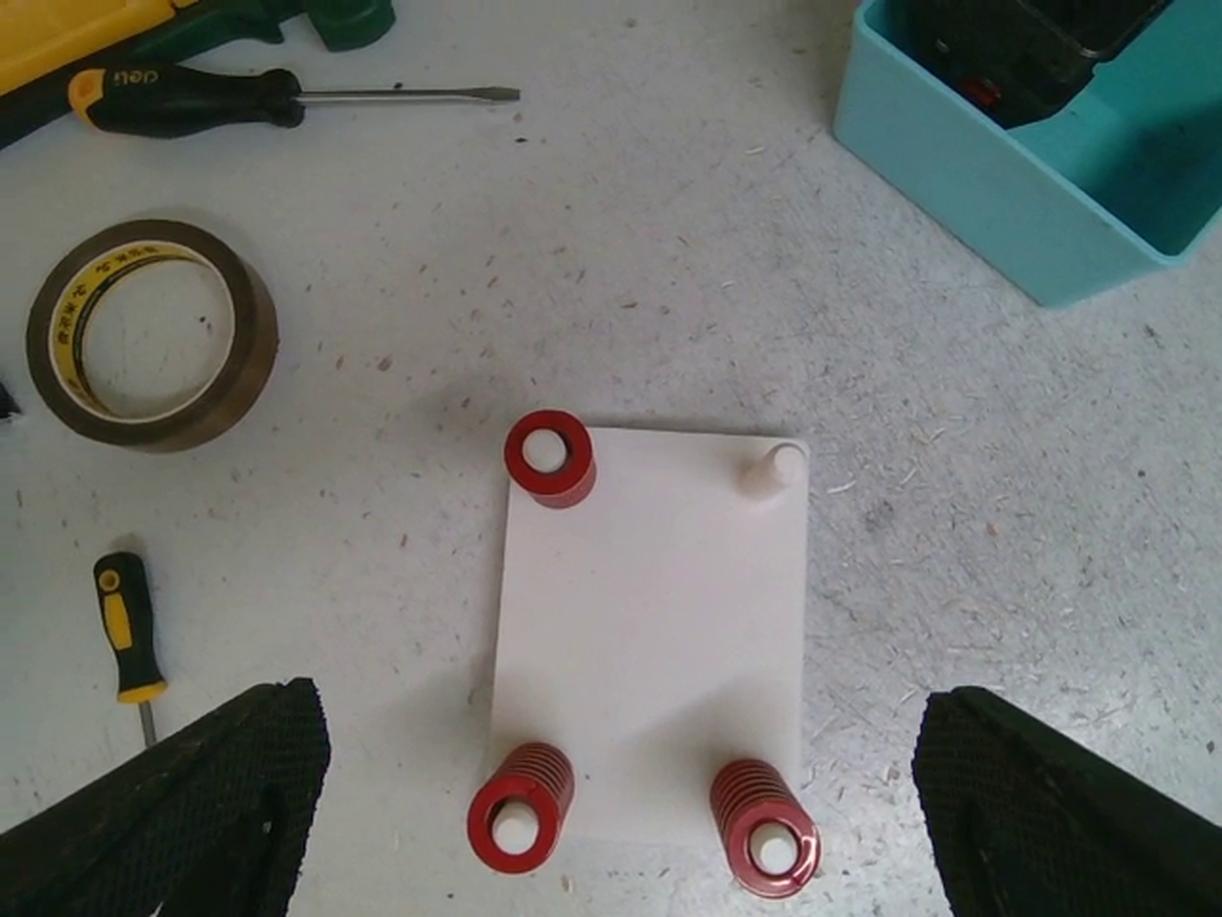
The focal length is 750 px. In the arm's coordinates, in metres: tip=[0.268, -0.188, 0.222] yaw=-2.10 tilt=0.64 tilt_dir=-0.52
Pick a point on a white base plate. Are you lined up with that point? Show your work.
White base plate: at (655, 597)
Spot straight below the gripper: (639, 651)
Gap right in the picture ≈ 0.007 m
Gap up in the picture ≈ 0.022 m
Picture right, in the arm's axes = (cos(yaw), sin(yaw)) = (cos(-2.10), sin(-2.10)) = (-0.505, -0.863)
Picture up, in the arm's axes = (-sin(yaw), cos(yaw)) = (0.863, -0.505)
Move = gap right × picture right + gap up × picture up = 0.007 × (-0.505, -0.863) + 0.022 × (0.863, -0.505) = (0.015, -0.017) m
Target = tip + move = (0.268, -0.188) + (0.015, -0.017) = (0.283, -0.205) m
Length of the move = √(0.015² + (-0.017)²) = 0.023 m
Lined up (within 0.02 m)? 0.023 ≥ 0.02, so no
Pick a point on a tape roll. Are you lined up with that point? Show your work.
Tape roll: at (121, 249)
Spot straight below the gripper: (639, 651)
Gap right in the picture ≈ -0.223 m
Gap up in the picture ≈ 0.172 m
Picture right, in the arm's axes = (cos(yaw), sin(yaw)) = (cos(-2.10), sin(-2.10)) = (-0.505, -0.863)
Picture up, in the arm's axes = (-sin(yaw), cos(yaw)) = (0.863, -0.505)
Move = gap right × picture right + gap up × picture up = -0.223 × (-0.505, -0.863) + 0.172 × (0.863, -0.505) = (0.261, 0.106) m
Target = tip + move = (0.268, -0.188) + (0.261, 0.106) = (0.529, -0.082) m
Length of the move = √(0.261² + 0.106²) = 0.282 m
Lined up (within 0.02 m)? 0.282 ≥ 0.02, so no
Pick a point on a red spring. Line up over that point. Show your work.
Red spring: at (757, 812)
Spot straight below the gripper: (639, 651)
Gap right in the picture ≈ 0.036 m
Gap up in the picture ≈ -0.046 m
Picture right, in the arm's axes = (cos(yaw), sin(yaw)) = (cos(-2.10), sin(-2.10)) = (-0.505, -0.863)
Picture up, in the arm's axes = (-sin(yaw), cos(yaw)) = (0.863, -0.505)
Move = gap right × picture right + gap up × picture up = 0.036 × (-0.505, -0.863) + (-0.046) × (0.863, -0.505) = (-0.058, -0.008) m
Target = tip + move = (0.268, -0.188) + (-0.058, -0.008) = (0.210, -0.196) m
Length of the move = √((-0.058)² + (-0.008)²) = 0.059 m
Lined up already (within 0.02 m)? 0.059 ≥ 0.02, so no
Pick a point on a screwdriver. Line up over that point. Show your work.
Screwdriver: at (149, 100)
Spot straight below the gripper: (639, 651)
Gap right in the picture ≈ -0.211 m
Gap up in the picture ≈ 0.237 m
Picture right, in the arm's axes = (cos(yaw), sin(yaw)) = (cos(-2.10), sin(-2.10)) = (-0.505, -0.863)
Picture up, in the arm's axes = (-sin(yaw), cos(yaw)) = (0.863, -0.505)
Move = gap right × picture right + gap up × picture up = -0.211 × (-0.505, -0.863) + 0.237 × (0.863, -0.505) = (0.311, 0.062) m
Target = tip + move = (0.268, -0.188) + (0.311, 0.062) = (0.579, -0.126) m
Length of the move = √(0.311² + 0.062²) = 0.317 m
Lined up already (within 0.02 m)? 0.317 ≥ 0.02, so no
